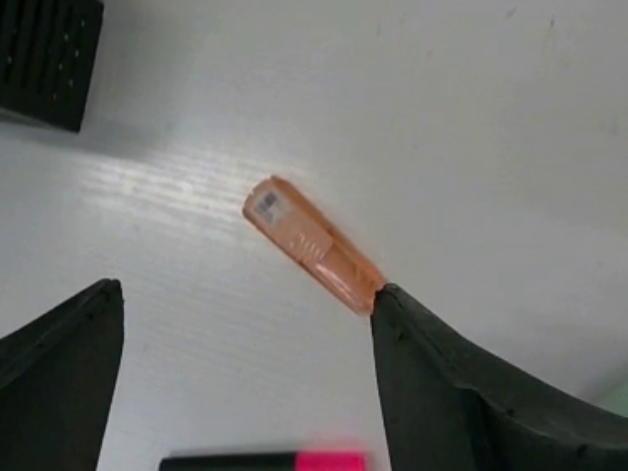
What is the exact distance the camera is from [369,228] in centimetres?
33.2

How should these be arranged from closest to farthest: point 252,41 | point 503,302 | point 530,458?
point 530,458, point 503,302, point 252,41

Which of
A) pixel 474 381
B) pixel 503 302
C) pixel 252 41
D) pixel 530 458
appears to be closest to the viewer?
pixel 530 458

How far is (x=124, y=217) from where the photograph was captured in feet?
1.16

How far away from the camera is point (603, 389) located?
31.3 cm

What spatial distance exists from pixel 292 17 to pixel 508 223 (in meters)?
0.15

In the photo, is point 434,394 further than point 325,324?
No

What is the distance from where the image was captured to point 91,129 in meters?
0.36

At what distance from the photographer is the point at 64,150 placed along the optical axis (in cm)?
36.0

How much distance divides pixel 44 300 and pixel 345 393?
17.3cm

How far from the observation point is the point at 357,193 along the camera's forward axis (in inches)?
13.14

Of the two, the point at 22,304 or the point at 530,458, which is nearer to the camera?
the point at 530,458

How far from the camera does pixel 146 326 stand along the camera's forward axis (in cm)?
34.9

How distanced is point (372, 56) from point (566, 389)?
0.19m

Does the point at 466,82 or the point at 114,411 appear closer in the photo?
the point at 466,82

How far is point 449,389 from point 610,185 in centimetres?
26.1

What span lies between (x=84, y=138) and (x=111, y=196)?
37 mm

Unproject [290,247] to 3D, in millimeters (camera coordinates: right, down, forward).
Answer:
(-12, 6, 325)

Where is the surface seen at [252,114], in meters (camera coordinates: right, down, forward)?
(-0.033, -0.064, 0.344)

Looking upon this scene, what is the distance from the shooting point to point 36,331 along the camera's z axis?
10.8cm

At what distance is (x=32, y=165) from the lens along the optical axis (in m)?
0.36

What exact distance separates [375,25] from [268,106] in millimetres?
68

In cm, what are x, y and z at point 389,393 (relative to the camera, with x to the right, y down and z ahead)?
(1.4, 3.0, 12.9)
